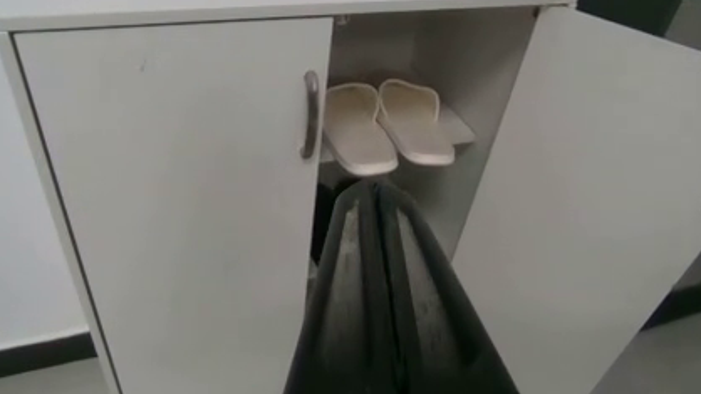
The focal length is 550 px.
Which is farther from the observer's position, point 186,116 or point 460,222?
point 460,222

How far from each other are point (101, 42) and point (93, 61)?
1.4 centimetres

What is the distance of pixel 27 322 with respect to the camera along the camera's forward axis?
795mm

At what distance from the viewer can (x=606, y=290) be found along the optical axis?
0.59 m

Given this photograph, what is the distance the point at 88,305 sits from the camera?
1.580ft

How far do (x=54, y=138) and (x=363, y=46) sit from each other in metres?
0.44

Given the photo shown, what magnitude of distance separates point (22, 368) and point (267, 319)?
1.645 ft

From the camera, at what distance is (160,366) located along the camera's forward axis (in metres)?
0.59

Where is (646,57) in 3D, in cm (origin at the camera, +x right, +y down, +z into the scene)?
(24.4, -11.5, 46.5)

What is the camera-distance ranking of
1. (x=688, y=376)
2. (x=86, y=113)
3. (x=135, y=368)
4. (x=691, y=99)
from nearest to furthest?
(x=86, y=113), (x=691, y=99), (x=135, y=368), (x=688, y=376)

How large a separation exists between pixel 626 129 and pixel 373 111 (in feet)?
0.82

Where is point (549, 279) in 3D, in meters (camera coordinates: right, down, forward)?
(0.223, 0.092, 0.619)

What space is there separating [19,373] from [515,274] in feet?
2.53

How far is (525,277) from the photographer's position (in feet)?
2.10

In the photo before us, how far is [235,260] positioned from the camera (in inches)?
20.79

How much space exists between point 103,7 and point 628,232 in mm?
495

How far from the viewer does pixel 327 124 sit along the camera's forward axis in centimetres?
58.0

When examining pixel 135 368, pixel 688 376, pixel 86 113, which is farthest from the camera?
pixel 688 376

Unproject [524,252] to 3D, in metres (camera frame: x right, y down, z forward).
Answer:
(0.195, 0.063, 0.623)

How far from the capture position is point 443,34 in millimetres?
674

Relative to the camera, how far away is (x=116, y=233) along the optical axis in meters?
0.45

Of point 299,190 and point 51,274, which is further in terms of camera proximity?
point 51,274
